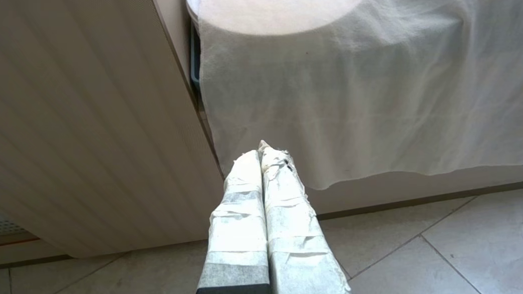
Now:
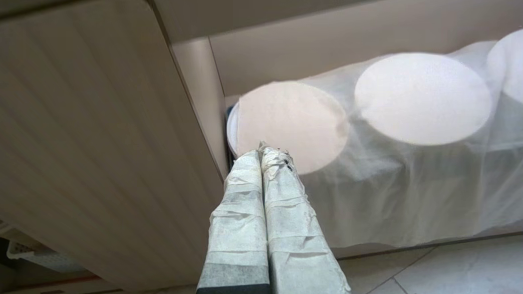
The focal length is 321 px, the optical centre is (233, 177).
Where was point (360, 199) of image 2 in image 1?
[388, 85]
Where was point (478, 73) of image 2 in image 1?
out of view
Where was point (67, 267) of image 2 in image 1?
out of view
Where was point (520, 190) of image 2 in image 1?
out of view
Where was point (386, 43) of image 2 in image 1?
out of view
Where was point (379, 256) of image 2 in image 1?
[402, 209]
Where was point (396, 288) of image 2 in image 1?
[425, 247]
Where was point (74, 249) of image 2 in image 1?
out of view
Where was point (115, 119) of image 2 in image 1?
out of view
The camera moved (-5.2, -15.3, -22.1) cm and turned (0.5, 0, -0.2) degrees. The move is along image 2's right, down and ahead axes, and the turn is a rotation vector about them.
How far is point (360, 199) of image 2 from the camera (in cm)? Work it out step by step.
Match in image 1: (388, 85)
Lens distortion: small
Without the rotation = (388, 85) rotated by (-0.5, 0, 0.2) degrees = (388, 89)
Shift in y = 89 − 199 = -110 px
Pixels from centre = 89 − 177 = -88 px
Depth = (focal length × move down − pixels from centre × move ahead) / shift = (321 × (-15.3) − (-88) × (-22.1)) / (-110) = (-4911.3 − 1944.8) / (-110) = -6856.1 / (-110) = 62.3 cm
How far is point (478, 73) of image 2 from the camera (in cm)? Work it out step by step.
Match in image 1: out of view, so can't triangulate
Estimated depth ≈ 62.1 cm
